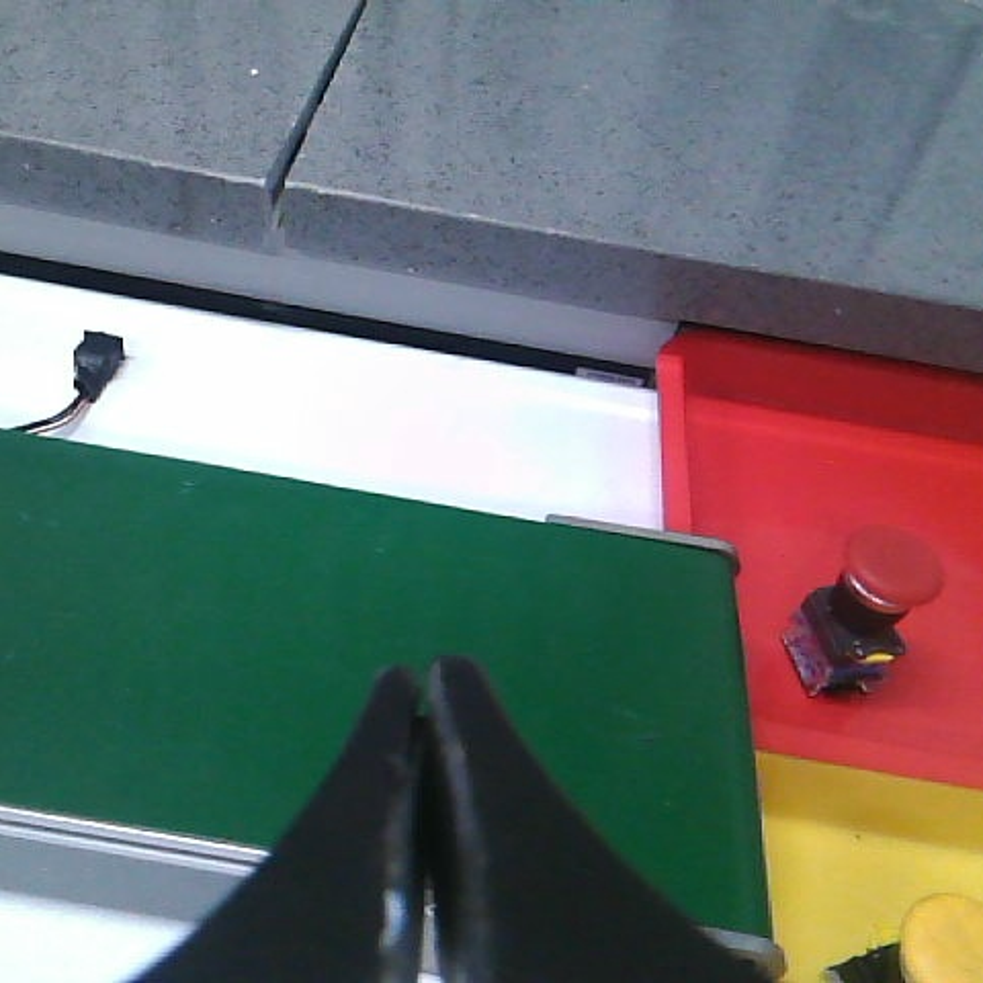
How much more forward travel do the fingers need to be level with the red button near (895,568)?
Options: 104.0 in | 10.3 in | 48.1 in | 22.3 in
10.3 in

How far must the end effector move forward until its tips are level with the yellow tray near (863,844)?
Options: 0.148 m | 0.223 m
0.223 m

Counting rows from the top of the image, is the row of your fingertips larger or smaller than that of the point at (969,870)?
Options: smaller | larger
smaller

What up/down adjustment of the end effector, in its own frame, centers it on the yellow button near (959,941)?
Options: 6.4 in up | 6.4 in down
6.4 in down

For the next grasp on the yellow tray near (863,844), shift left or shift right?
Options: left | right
right

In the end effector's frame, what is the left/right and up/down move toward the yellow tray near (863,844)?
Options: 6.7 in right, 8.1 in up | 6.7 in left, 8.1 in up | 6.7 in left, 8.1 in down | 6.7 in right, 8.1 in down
6.7 in right, 8.1 in down

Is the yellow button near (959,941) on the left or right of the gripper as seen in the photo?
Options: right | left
right

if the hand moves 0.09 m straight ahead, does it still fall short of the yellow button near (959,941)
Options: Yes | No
Yes

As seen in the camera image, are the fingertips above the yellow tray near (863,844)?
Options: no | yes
yes

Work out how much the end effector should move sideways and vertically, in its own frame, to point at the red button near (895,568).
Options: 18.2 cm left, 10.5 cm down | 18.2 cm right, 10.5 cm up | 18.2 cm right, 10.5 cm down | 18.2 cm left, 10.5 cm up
18.2 cm right, 10.5 cm down

